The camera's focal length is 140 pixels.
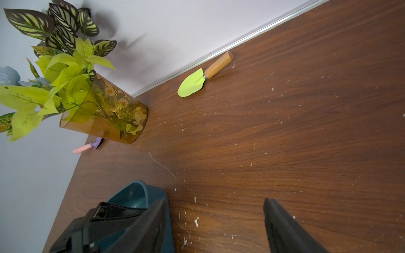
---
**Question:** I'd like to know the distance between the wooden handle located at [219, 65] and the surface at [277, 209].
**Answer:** 328mm

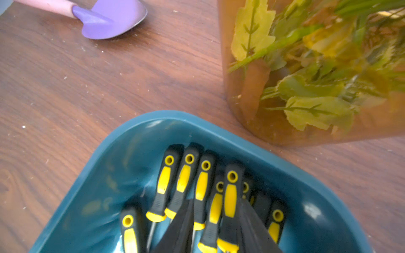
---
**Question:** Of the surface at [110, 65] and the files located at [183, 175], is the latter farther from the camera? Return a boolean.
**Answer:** false

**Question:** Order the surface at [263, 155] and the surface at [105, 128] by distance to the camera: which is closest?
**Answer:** the surface at [263, 155]

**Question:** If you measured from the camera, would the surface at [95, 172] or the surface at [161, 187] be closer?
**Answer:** the surface at [95, 172]

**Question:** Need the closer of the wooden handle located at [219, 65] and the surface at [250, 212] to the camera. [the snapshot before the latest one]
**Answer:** the surface at [250, 212]

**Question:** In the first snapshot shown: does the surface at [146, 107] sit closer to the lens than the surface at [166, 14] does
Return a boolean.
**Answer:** false

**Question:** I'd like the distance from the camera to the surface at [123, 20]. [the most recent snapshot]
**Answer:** 208mm

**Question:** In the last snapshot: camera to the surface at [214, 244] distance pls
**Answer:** 119mm

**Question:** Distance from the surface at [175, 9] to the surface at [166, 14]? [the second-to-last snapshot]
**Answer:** 28mm

